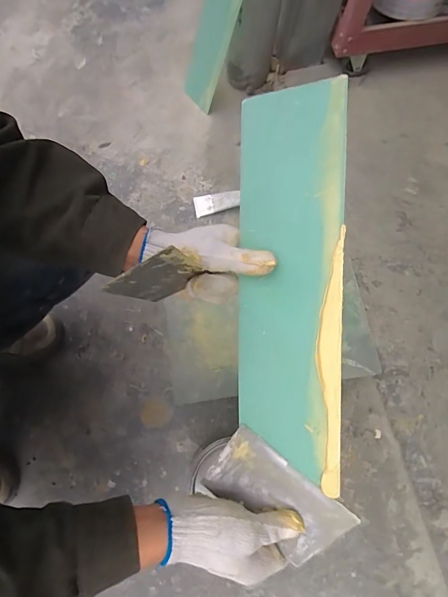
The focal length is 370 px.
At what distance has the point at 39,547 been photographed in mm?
298

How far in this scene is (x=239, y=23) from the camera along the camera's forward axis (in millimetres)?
803

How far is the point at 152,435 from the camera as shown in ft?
2.331

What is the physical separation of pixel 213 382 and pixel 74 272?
38.0 centimetres

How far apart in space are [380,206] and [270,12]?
47.4 cm

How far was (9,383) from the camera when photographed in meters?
0.730

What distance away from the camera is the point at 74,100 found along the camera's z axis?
940mm

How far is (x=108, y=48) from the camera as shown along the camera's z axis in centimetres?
97.6

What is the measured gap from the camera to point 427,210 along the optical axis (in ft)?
2.842

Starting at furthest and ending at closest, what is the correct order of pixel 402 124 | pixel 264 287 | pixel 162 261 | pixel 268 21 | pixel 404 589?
pixel 402 124
pixel 268 21
pixel 404 589
pixel 264 287
pixel 162 261

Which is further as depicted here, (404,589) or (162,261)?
(404,589)

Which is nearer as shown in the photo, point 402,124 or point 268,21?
point 268,21

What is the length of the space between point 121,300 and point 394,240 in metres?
0.622

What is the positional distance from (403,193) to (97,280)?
2.402ft

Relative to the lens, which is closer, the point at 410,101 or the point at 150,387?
the point at 150,387

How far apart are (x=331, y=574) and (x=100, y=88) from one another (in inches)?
46.28

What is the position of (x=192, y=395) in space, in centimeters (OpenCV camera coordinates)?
(-6.2, 19.1, 73.0)

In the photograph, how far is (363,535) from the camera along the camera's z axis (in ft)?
2.205

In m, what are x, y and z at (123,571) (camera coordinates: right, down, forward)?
(-0.085, 0.230, 0.310)

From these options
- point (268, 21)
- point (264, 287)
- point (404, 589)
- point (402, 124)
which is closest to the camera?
point (264, 287)

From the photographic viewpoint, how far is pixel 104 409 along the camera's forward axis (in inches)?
28.39

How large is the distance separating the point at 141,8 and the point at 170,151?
47.1 centimetres

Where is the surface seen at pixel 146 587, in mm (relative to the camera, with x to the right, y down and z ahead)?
(-132, 495, 631)
